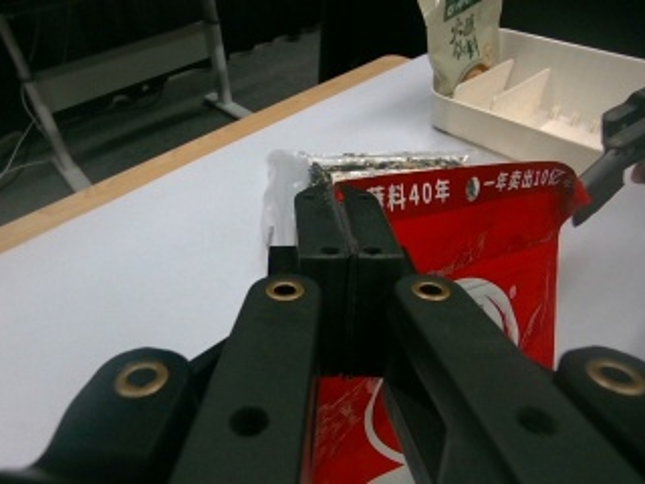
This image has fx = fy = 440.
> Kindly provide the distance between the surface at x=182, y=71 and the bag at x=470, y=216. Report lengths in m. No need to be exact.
2.53m
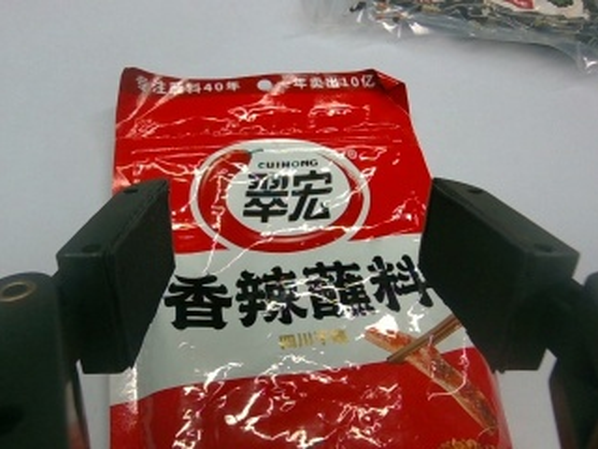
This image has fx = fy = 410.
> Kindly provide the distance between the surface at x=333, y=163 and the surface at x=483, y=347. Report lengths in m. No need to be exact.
0.13m
